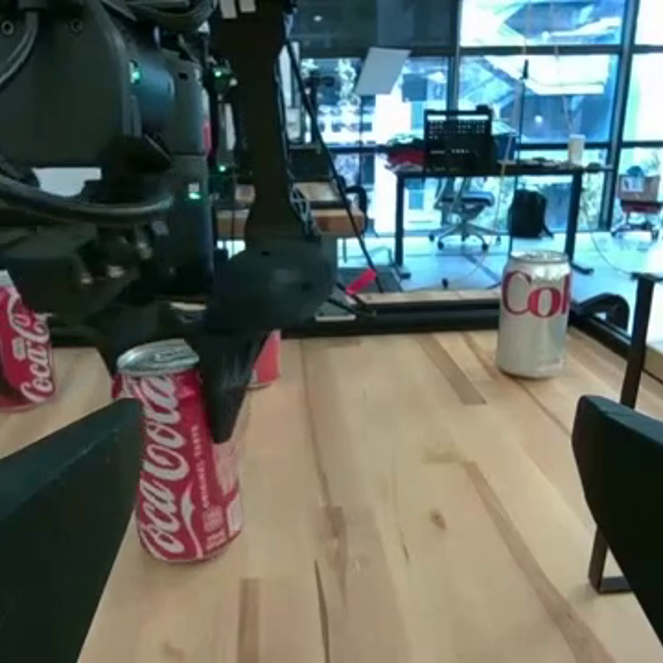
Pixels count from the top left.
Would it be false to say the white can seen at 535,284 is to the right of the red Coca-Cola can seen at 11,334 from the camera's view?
no
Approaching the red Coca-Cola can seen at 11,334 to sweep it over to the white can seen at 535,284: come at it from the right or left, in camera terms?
left
